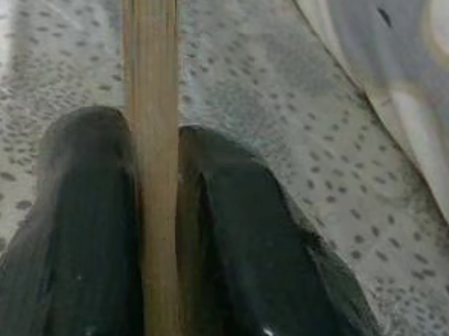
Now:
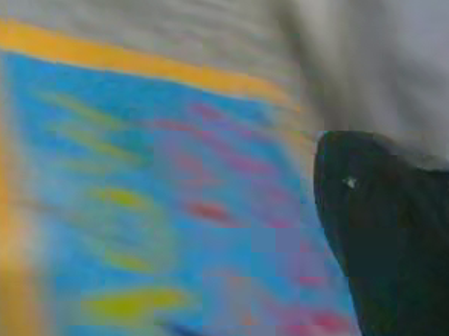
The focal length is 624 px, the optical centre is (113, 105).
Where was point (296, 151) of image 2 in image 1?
[392, 282]
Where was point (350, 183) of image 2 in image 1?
on the gripper
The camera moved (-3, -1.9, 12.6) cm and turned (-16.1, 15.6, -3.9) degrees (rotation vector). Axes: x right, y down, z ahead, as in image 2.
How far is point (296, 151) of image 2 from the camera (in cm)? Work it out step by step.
Same point in image 1: (392, 282)
Lens distortion: small
Without the rotation = (392, 282) rotated by (16.1, -15.6, 3.9) degrees = (193, 106)
Disparity in x = 193 - 296 = -103 px
Pixels from centre = 193 - 113 = 80 px
Depth = (focal length * move right - pixels from centre * move ahead) / disparity = (624 * (-3) - 80 * 12.6) / (-103) = (-1872 - 1008) / (-103) = -2880 / (-103) = 28.0 cm
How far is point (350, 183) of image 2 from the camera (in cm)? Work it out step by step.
Same point in image 1: it moves with the camera, so can't triangulate
Depth ~ 9.1 cm
